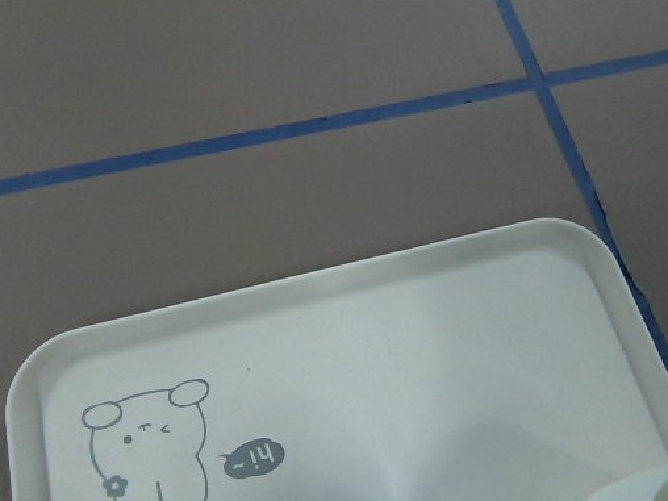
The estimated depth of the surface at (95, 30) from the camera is 368 mm.
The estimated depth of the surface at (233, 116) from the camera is 349 mm.
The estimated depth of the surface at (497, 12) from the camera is 380 mm.
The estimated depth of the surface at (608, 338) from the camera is 304 mm.
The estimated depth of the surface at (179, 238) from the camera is 321 mm.
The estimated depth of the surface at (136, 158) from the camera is 338 mm.
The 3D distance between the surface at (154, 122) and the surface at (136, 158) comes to 24 mm.
